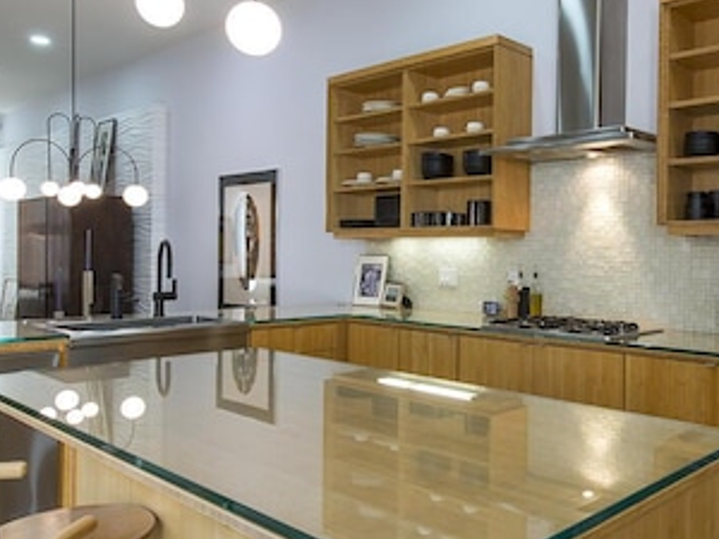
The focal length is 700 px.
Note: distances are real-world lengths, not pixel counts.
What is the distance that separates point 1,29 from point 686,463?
7.34 m

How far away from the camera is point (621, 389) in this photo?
288 centimetres

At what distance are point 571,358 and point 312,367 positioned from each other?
133cm

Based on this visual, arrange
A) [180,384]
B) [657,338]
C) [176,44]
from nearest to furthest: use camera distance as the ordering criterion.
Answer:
[180,384]
[657,338]
[176,44]

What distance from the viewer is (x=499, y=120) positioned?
383 centimetres

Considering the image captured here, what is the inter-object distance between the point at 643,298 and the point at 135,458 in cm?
277

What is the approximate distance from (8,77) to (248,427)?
8.47 metres

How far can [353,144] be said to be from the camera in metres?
4.89

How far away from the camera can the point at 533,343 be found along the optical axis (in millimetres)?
3271

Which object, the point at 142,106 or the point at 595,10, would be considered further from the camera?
the point at 142,106

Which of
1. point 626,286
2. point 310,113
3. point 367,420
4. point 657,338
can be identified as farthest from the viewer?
point 310,113

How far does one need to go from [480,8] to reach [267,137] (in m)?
2.37

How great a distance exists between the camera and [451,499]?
3.50 ft

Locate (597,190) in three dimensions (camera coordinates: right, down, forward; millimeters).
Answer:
(1303, -431, 3656)

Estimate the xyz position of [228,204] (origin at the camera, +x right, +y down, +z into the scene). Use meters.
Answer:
(-1.09, -0.57, 6.47)

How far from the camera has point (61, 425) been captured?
1.66 m

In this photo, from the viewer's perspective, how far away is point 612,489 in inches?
41.9

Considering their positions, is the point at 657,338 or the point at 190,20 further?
the point at 190,20

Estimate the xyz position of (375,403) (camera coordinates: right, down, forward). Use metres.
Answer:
(0.05, 0.33, 1.77)

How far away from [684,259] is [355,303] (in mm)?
2414

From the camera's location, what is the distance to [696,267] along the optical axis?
320 centimetres

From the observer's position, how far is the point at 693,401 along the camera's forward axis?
2.62 metres
